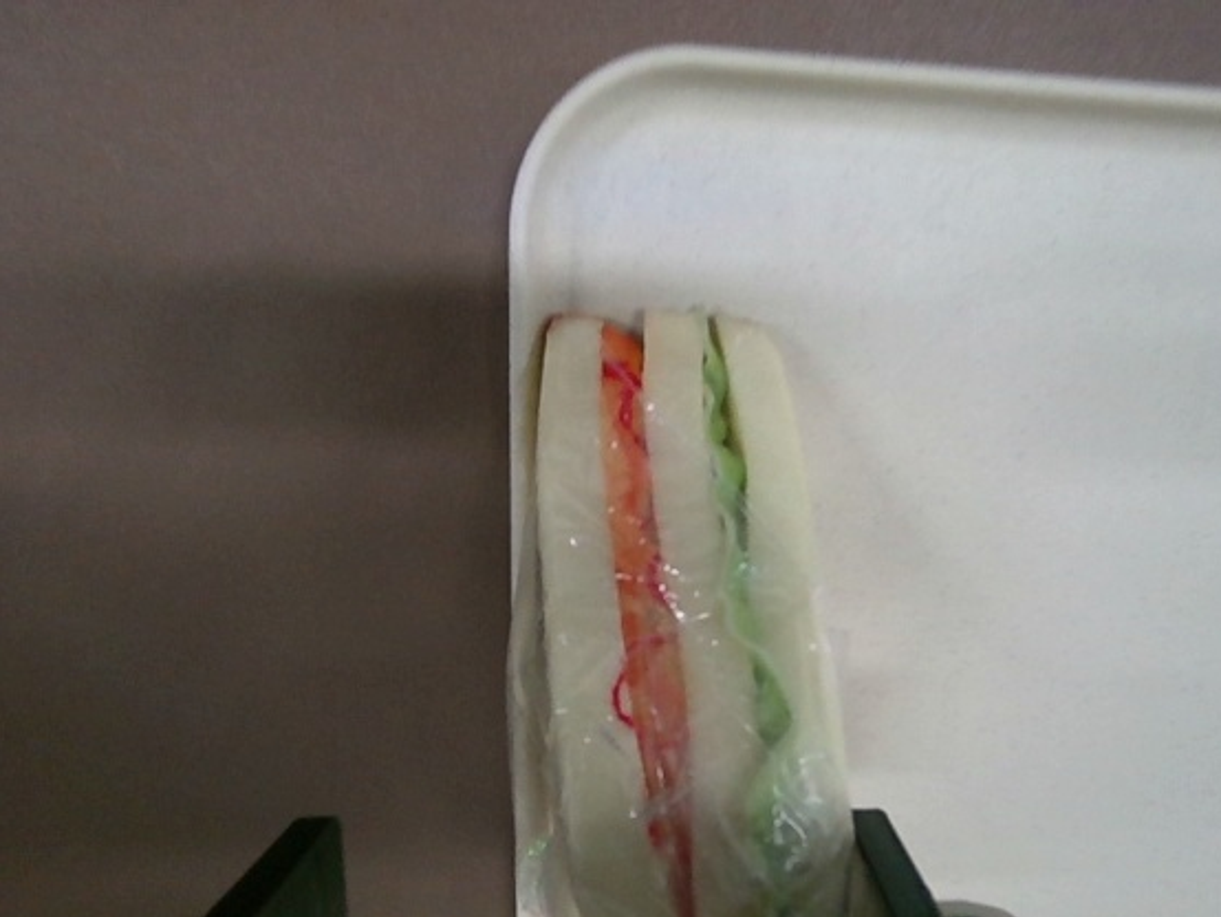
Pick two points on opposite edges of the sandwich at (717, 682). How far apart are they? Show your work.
True span ≈ 4.5 cm
Opposite edges: (546, 696), (830, 673)
Apparent span = √((830 − 546)² + (696 − 673)²) = 285 px
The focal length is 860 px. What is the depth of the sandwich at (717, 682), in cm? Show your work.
Distance from the camera = focal length × true span / apparent span = 860 × 4.5 / 285 = 13.6 cm
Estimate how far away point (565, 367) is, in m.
0.155
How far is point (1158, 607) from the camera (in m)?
0.205
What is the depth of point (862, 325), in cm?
18.4
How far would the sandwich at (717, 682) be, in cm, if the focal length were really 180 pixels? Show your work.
Distance from the camera = focal length × true span / apparent span = 180 × 4.5 / 285 = 2.8 cm
